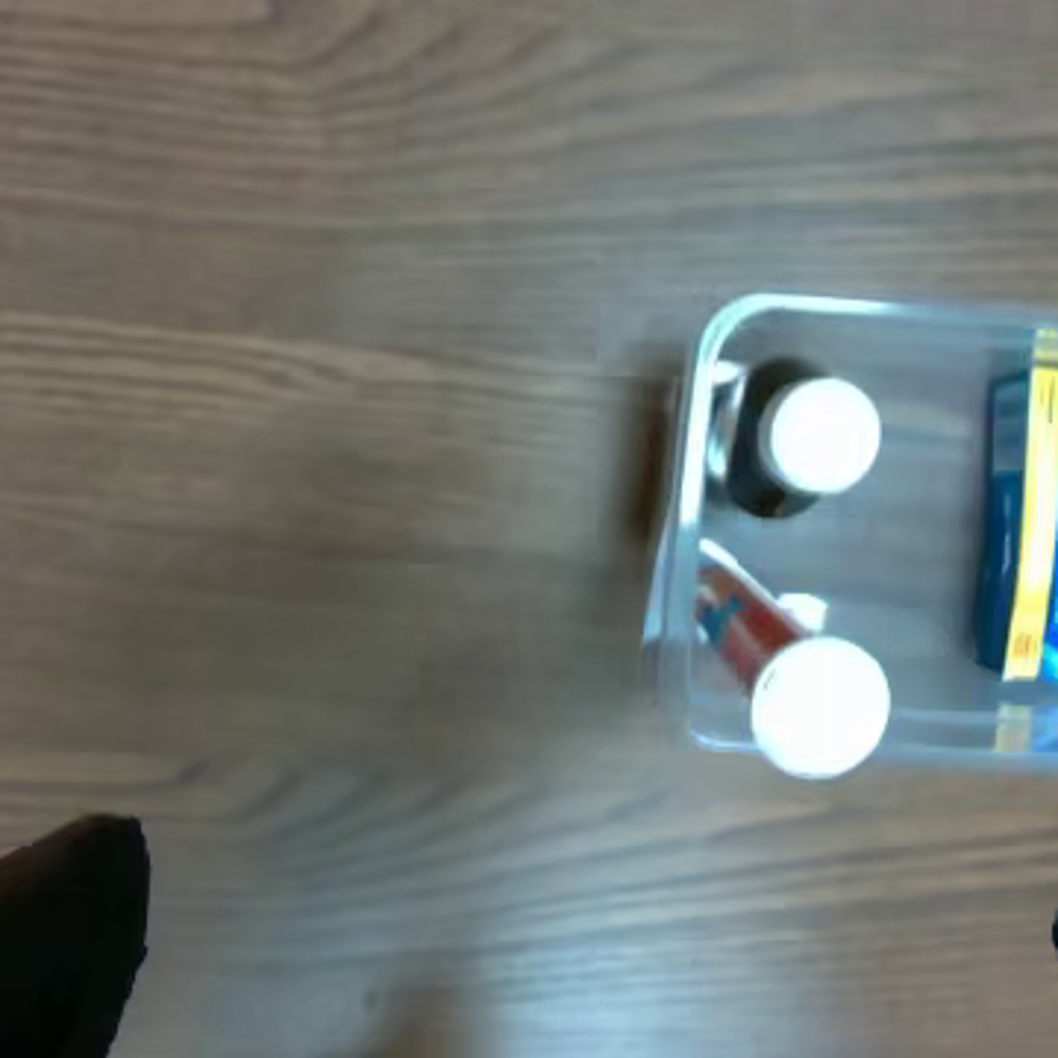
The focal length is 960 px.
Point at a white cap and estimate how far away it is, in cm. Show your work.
Pixel: (821, 692)
Endpoints: (769, 757), (871, 655)
Span in pixels = sqrt((871 - 769)^2 + (757 - 655)^2) = 144 px
Physical span: about 3.5 cm
Distance from the camera = focal length * physical span / span in pixels = 960 * 3.5 / 144 = 23.3 cm
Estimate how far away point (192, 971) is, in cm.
36.9
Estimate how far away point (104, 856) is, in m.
0.09
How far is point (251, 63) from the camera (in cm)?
34.0
